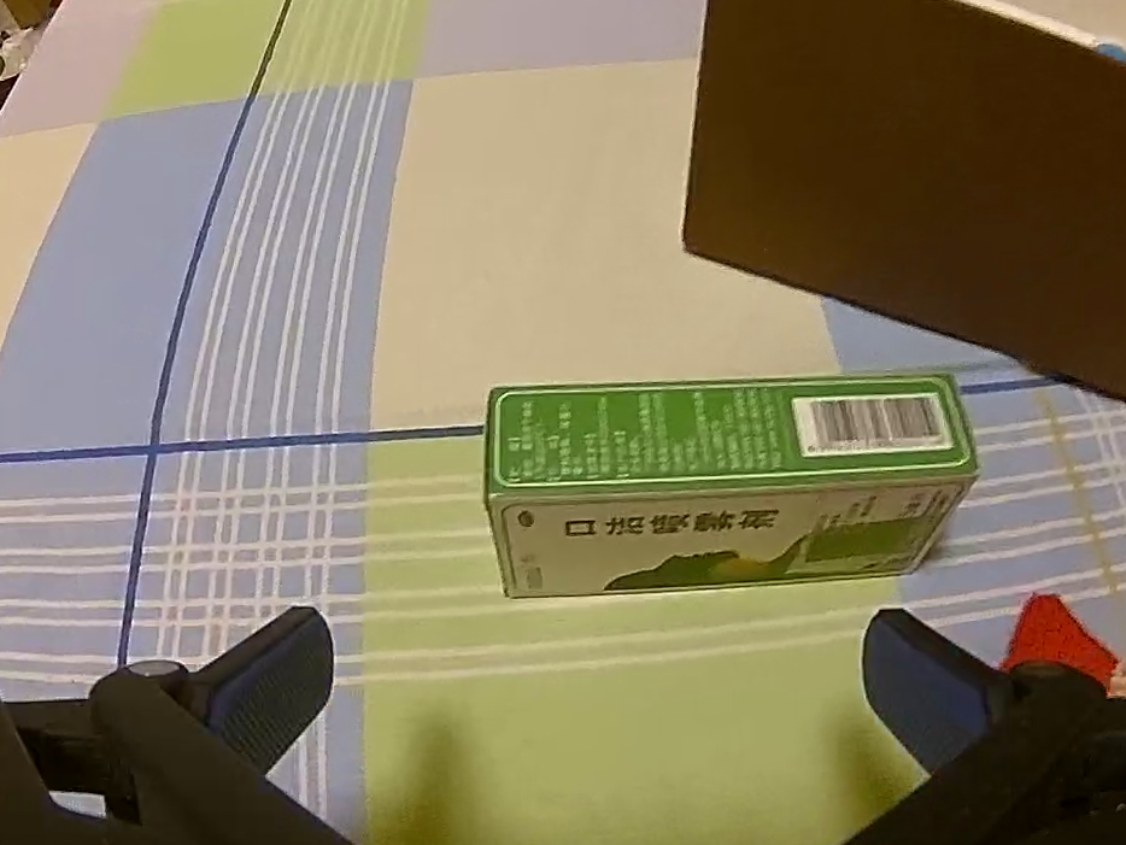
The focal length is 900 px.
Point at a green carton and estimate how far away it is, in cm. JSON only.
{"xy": [801, 476], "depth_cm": 20.0}
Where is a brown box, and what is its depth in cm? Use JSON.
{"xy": [921, 139], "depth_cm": 22.8}
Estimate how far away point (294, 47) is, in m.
0.371
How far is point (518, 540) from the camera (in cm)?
21.2
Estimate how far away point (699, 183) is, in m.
0.276
